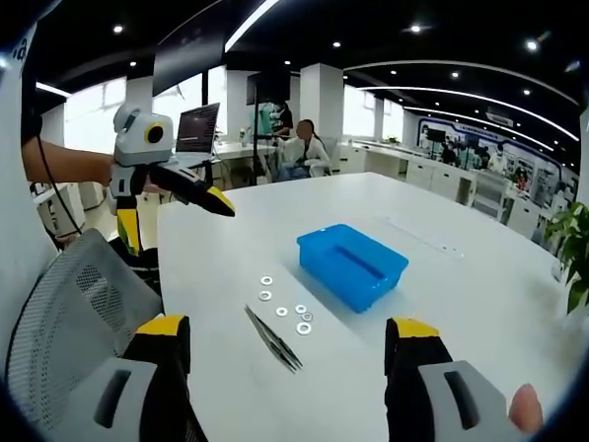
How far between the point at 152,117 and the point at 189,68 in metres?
0.709

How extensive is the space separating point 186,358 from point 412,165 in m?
2.904

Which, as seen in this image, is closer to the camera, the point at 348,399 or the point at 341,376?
the point at 348,399

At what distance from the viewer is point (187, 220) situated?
531 mm

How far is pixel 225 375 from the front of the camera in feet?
0.581

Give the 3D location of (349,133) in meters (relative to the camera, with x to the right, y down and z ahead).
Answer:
(1.409, -2.224, 4.864)

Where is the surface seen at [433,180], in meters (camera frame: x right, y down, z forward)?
(1.721, -0.517, 2.137)

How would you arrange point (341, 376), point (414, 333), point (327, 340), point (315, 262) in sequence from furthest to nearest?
point (315, 262) → point (327, 340) → point (341, 376) → point (414, 333)

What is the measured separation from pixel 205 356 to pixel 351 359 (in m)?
0.176

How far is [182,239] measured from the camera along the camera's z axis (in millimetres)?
440

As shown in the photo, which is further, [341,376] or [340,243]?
[340,243]

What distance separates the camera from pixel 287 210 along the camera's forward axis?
0.613 m

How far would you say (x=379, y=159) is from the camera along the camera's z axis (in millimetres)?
3023

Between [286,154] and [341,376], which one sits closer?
[341,376]

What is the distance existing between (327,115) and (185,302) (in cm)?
443.3

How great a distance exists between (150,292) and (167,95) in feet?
14.333

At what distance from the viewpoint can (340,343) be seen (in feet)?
0.746

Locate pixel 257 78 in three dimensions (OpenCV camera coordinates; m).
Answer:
(-0.339, -1.369, 1.641)

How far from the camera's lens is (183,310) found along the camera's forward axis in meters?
0.257

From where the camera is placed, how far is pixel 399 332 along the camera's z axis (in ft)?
0.277

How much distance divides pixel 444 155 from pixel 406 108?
225.8cm

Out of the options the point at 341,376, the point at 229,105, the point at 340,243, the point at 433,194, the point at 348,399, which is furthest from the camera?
the point at 229,105

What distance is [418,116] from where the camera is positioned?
507.5 cm
